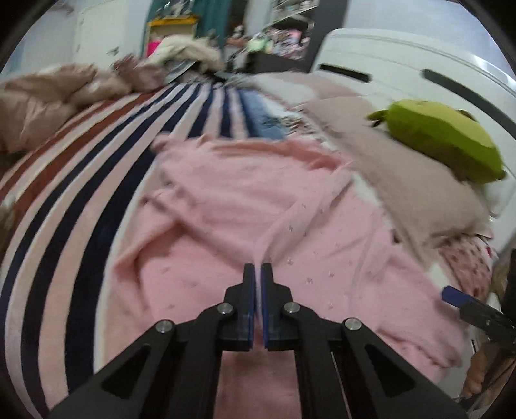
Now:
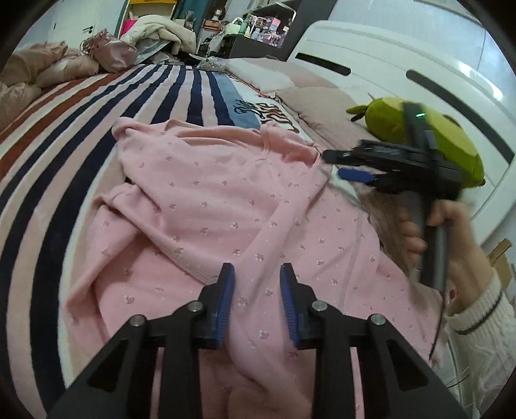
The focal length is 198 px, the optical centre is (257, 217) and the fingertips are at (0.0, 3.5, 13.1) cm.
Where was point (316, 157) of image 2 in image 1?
[338, 164]
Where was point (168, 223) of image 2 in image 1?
[202, 215]
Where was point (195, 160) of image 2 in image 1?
[226, 168]
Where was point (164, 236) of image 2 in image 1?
[199, 225]
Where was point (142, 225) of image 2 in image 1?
[180, 216]
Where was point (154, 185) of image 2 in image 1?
[191, 186]
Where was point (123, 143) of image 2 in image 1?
[163, 155]
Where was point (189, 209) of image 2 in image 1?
[220, 205]
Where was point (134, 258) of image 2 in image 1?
[174, 240]
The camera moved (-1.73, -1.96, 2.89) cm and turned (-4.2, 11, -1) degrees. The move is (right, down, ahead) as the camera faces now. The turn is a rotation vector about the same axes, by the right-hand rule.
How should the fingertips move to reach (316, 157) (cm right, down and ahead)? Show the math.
Match in image 1: (338, 164)
Lens distortion: too large to triangulate
Depth by eye: about 30.1 cm
Right of the camera: about 9.7 cm
Down from the camera: about -9.8 cm
From the fingertips = (right, down, depth) - fingertips = (9.7, -9.8, 30.1) - (0.0, 3.5, 13.1) = (9.7, -13.3, 17.0) cm
Would closing now pinch that exact spot? no
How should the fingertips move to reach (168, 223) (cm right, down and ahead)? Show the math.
Match in image 1: (202, 215)
Lens distortion: small
With the camera's turn undone = (202, 215) rotated by (4.2, -11, 1) degrees = (158, 198)
Disparity in y = 198 - 223 = -25 px
Pixels from centre = 198 - 217 = -19 px
Depth = (focal length * move down - pixels from centre * move ahead) / disparity = (198 * (-1.96) - (-19) * 2.89) / (-25) = (-388.08 - (-54.91)) / (-25) = -333.17 / (-25) = 13.3 cm
Right of the camera: about -6.5 cm
Down from the camera: about 0.4 cm
From the fingertips = (right, down, depth) - fingertips = (-6.5, 0.4, 13.3) - (0.0, 3.5, 13.1) = (-6.5, -3.1, 0.2) cm
Would closing now pinch that exact spot? no
